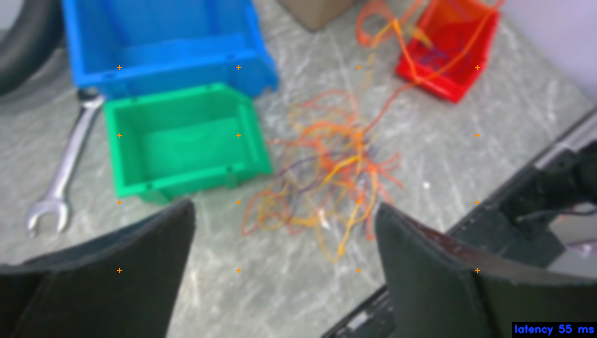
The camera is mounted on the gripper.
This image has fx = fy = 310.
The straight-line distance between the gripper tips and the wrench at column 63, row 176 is three hundred eighty-two millimetres.
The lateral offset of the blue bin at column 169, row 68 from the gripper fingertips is one hundred forty-three millimetres to the left.
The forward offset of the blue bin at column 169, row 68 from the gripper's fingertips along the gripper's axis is two hundred twenty-eight millimetres.
